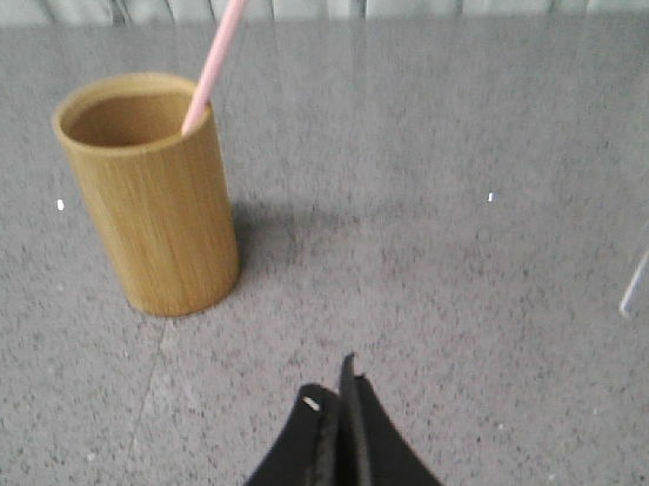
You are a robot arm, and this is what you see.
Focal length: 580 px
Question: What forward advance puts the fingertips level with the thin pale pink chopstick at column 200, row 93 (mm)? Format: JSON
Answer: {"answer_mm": 218}

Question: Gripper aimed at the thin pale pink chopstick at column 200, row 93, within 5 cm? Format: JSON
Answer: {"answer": false}

